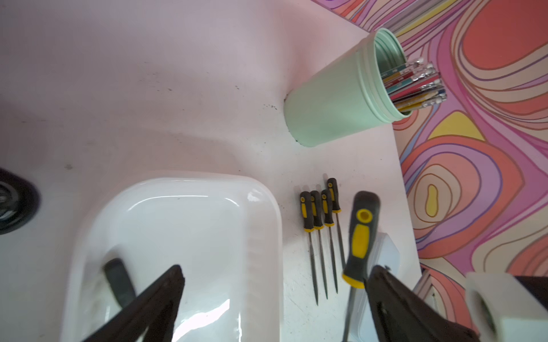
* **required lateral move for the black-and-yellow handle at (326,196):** right
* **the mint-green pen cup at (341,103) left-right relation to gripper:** right
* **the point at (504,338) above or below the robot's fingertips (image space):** below
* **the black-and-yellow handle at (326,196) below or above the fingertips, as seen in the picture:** above
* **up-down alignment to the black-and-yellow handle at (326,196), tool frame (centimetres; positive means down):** 10.9
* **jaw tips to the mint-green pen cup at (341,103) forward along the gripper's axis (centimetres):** 19.0
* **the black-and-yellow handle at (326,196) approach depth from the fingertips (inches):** 8.7
